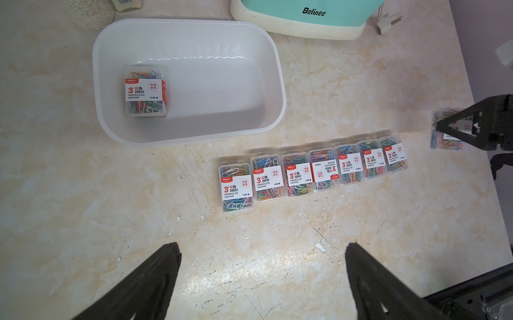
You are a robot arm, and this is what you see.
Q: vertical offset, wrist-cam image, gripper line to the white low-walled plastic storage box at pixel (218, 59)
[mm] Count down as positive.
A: -86
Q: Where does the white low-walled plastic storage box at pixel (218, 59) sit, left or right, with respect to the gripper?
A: left
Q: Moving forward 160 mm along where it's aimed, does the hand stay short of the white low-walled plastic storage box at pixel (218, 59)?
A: yes
